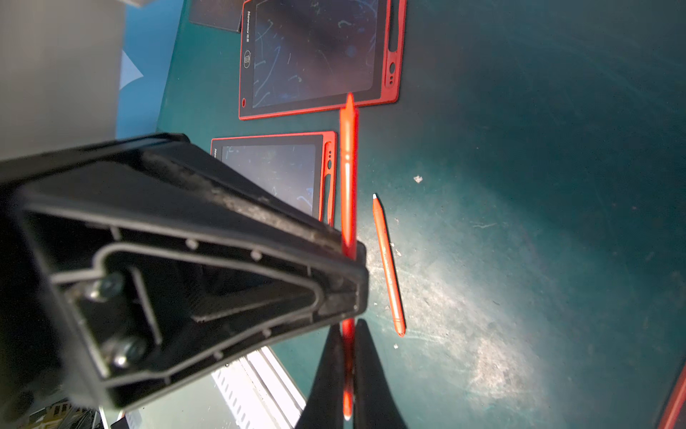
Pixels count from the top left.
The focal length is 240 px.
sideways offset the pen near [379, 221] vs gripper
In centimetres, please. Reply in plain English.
Taken left-right from the claw, the pen near [379, 221] is located 3.2 centimetres right.

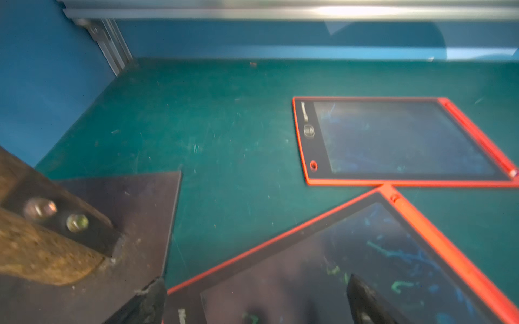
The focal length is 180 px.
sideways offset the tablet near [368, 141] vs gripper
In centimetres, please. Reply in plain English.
Taken left-right from the claw, the tablet near [368, 141] is located 13.2 centimetres right.

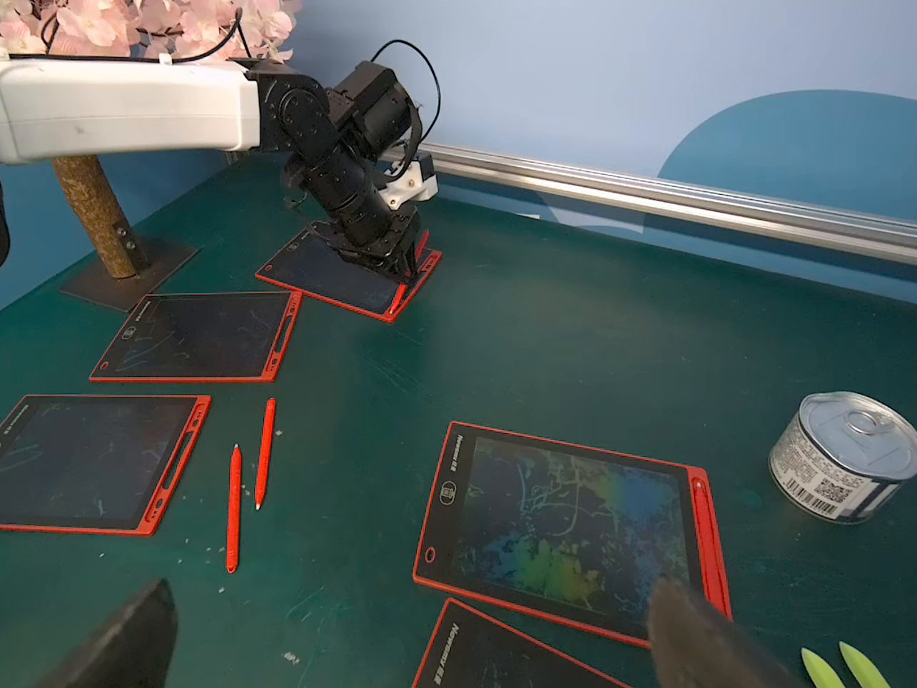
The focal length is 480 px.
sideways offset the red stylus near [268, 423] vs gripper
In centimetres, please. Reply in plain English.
Taken left-right from the claw, the red stylus near [268, 423] is located 14.0 centimetres left.

